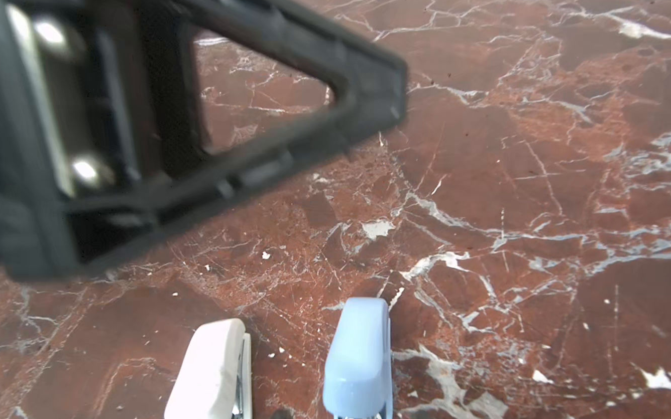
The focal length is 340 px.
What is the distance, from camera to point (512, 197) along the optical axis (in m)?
0.221

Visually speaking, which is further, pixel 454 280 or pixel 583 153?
pixel 583 153

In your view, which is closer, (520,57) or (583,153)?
(583,153)

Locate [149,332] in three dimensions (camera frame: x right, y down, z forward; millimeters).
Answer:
(-118, 74, 216)

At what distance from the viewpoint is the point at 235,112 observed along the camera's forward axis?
1.146ft

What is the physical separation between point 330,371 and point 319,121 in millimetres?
107

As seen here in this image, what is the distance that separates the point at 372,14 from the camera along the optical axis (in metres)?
0.418

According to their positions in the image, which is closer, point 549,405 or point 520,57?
point 549,405

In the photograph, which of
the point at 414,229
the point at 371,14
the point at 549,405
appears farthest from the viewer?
the point at 371,14

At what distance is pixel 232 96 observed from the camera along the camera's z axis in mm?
368

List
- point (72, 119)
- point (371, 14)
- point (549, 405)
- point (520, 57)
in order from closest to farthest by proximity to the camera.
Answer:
point (72, 119)
point (549, 405)
point (520, 57)
point (371, 14)

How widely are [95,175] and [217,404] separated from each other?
11.8 cm

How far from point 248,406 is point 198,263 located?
0.106 meters

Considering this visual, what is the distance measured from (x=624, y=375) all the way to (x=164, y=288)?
267 mm

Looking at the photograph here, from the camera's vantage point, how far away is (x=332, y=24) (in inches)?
3.03

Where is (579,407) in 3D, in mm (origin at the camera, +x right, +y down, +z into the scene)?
(111, 85, 145)

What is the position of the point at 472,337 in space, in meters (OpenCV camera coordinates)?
(0.073, 0.064, 0.174)

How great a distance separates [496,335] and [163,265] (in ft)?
0.731

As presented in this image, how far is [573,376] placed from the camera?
0.504ft

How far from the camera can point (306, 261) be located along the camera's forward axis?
22.4cm

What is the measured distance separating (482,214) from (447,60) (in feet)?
0.579

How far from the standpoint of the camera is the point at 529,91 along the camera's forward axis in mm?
281

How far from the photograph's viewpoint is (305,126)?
0.267ft
